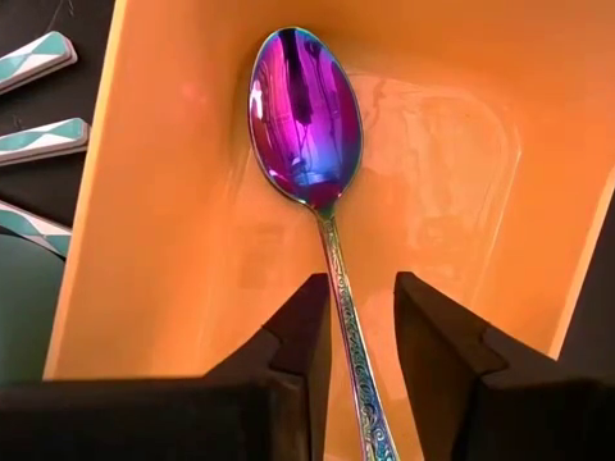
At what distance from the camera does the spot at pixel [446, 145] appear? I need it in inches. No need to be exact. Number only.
7
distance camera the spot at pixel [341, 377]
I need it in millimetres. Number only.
171
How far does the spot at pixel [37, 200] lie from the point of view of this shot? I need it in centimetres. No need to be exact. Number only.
18
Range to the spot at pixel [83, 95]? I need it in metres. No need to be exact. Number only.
0.18
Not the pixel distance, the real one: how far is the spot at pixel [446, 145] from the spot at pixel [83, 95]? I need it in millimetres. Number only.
154
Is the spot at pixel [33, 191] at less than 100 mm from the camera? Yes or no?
no
